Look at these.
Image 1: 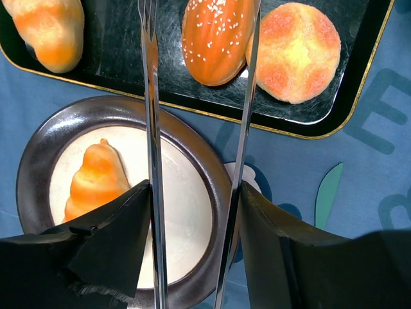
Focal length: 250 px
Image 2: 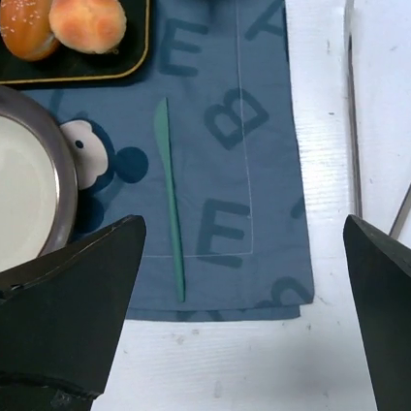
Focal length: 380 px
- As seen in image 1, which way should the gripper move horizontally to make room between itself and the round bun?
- Left.
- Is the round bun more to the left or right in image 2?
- Left.
